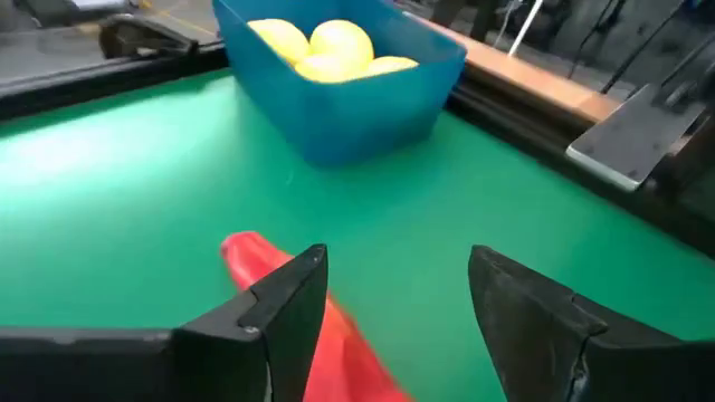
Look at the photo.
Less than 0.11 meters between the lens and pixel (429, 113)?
No

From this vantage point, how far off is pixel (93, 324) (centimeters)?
16.4 centimeters

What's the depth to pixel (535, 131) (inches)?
12.3 inches

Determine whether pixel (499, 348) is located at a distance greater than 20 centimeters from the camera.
No

